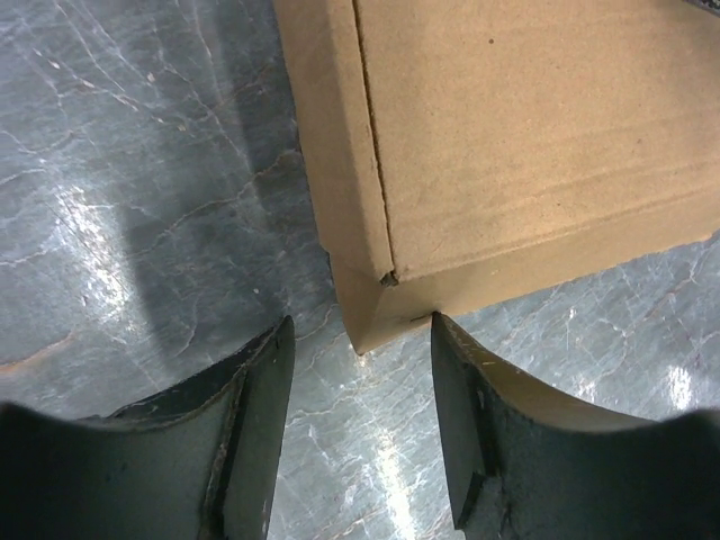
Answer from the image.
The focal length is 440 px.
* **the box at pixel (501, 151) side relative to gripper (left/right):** Right.
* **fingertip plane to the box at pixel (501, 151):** 0.4 inches.
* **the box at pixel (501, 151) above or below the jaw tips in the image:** Above.
